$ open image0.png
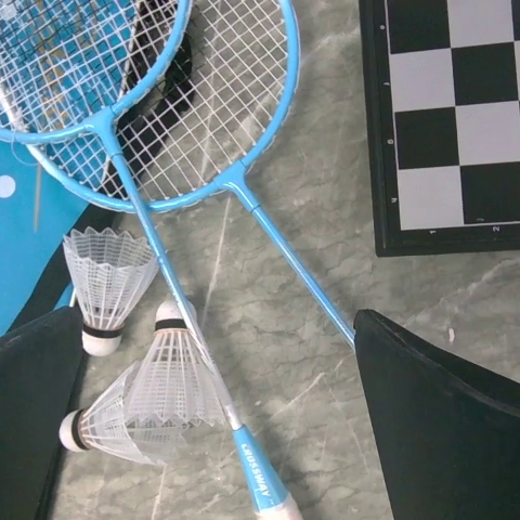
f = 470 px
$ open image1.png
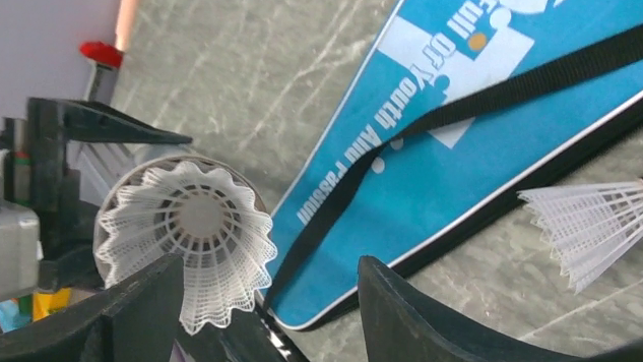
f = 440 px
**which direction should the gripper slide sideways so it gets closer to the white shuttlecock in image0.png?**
Left

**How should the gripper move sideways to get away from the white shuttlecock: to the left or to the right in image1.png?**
Left

